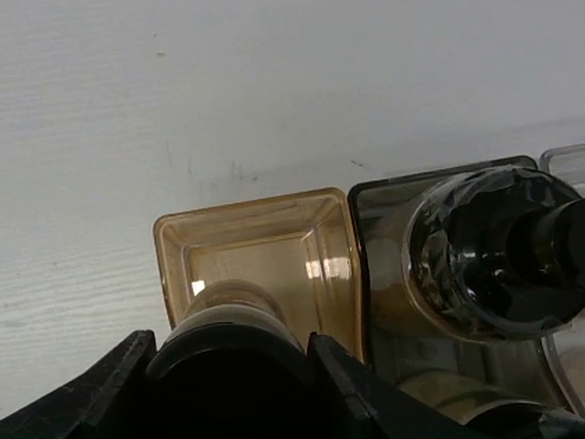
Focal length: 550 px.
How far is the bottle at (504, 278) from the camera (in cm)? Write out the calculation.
Physical size ~ 5.6 cm
Edge pixels: (499, 168), (508, 340)
Apparent size = sqrt((508 - 499)**2 + (340 - 168)**2) = 172 px
Distance = focal length * physical size / apparent size = 550 * 5.6 / 172 = 17.9 cm
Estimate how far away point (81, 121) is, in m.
0.290
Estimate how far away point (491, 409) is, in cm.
19.3
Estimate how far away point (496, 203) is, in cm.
17.4
